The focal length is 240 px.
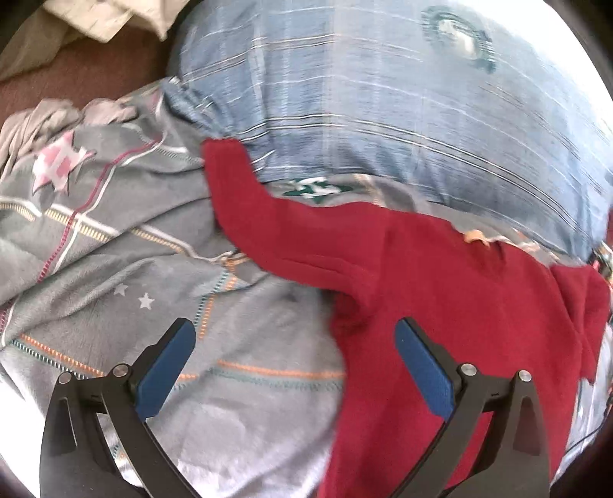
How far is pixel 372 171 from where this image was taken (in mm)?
346

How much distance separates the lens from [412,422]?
0.123 meters

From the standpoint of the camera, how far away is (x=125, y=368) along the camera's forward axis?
0.201ft

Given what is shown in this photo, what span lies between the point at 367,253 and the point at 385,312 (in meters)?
0.055

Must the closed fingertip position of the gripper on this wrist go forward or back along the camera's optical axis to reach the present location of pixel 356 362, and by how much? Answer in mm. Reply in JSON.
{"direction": "forward", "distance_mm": 28}

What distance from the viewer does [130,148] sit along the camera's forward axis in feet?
0.705

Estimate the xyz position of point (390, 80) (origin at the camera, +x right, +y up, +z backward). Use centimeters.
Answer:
(14.8, 26.9, -27.8)

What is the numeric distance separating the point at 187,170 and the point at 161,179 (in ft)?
0.135

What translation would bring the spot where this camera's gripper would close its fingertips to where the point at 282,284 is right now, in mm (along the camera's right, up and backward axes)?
(-14, 4, -90)

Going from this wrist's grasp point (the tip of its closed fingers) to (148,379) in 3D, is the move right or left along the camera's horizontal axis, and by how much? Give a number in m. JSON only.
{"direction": "left", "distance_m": 0.051}

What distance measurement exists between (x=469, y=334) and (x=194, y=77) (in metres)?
0.543

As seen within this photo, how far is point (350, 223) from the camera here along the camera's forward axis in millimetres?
230

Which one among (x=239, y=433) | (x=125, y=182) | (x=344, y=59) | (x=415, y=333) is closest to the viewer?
(x=415, y=333)

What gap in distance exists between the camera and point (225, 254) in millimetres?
259

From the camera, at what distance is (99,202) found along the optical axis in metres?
0.172

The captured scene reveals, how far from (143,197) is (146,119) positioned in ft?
0.549

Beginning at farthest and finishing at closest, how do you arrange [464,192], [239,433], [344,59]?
[464,192]
[344,59]
[239,433]

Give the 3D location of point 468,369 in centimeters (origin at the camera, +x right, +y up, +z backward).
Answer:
(6.2, -4.3, -6.1)

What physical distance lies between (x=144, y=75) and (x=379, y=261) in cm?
50.7

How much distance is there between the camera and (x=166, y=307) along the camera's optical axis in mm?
200

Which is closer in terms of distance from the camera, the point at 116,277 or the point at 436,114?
the point at 116,277

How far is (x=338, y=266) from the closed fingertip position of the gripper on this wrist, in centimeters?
6.8

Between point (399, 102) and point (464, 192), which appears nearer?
point (399, 102)

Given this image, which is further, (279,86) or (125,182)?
(279,86)

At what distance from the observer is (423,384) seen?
7.4 cm

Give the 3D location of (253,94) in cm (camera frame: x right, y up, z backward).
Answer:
(-6.8, 24.5, -30.6)

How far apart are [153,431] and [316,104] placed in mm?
442
